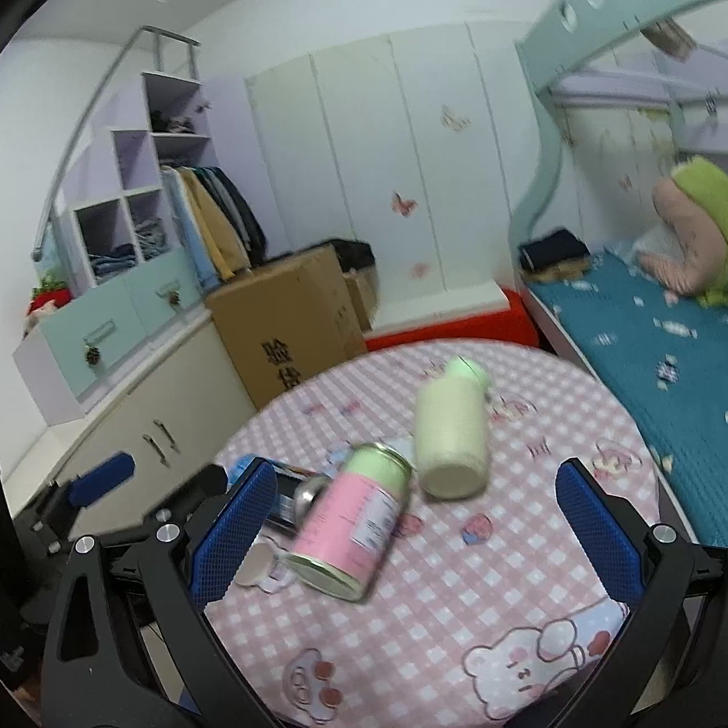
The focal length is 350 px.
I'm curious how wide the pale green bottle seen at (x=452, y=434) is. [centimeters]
7.2 cm
